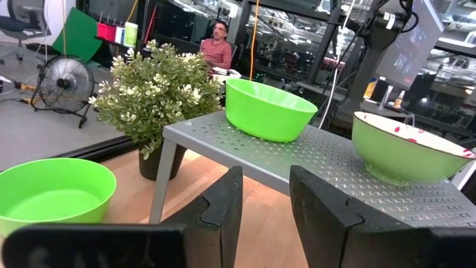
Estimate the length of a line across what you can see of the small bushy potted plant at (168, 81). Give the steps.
True size ≈ 14.8 cm
Edges: (122, 131), (193, 54)
Size in the image = √((193 − 122)² + (131 − 54)²) = 105 px
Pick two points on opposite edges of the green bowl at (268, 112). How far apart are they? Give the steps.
True size ≈ 9.9 cm
Edges: (226, 99), (305, 125)
Size in the image = √((305 − 226)² + (125 − 99)²) = 83 px
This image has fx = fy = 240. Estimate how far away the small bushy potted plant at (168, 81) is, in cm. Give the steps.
Distance from the camera = focal length × true size ÷ size in the image = 240 × 14.8 ÷ 105 = 33.8 cm
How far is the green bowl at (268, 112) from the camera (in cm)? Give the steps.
Distance from the camera = focal length × true size ÷ size in the image = 240 × 9.9 ÷ 83 = 28.6 cm
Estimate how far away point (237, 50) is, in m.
2.615
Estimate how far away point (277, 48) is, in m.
2.885
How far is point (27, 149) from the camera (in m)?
1.696
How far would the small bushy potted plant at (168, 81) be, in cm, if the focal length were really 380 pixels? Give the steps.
Distance from the camera = focal length × true size ÷ size in the image = 380 × 14.8 ÷ 105 = 53.6 cm
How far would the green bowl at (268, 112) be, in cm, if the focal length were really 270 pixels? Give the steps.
Distance from the camera = focal length × true size ÷ size in the image = 270 × 9.9 ÷ 83 = 32.2 cm
